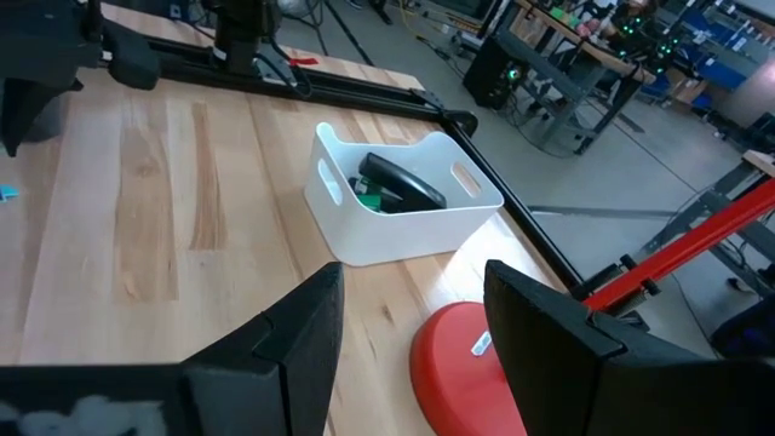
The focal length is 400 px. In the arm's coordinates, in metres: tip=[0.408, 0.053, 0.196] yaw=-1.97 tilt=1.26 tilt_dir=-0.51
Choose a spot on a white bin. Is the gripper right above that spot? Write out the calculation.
White bin: at (369, 236)
Going straight down, the gripper lands: below the image
Gap right in the image ~ 0.030 m
Gap up in the image ~ 0.194 m
Image right, in the arm's axes = (cos(yaw), sin(yaw)) = (cos(-1.97), sin(-1.97)) = (-0.389, -0.921)
Image up, in the arm's axes = (-sin(yaw), cos(yaw)) = (0.921, -0.389)
Move = gap right * image right + gap up * image up = 0.030 * (-0.389, -0.921) + 0.194 * (0.921, -0.389) = (0.167, -0.103) m
Goal = tip + move = (0.408, 0.053) + (0.167, -0.103) = (0.575, -0.050) m
Length of the move = sqrt(0.167**2 + (-0.103)**2) = 0.196 m
Lined up (within 0.02 m)? 0.196 >= 0.02, so no
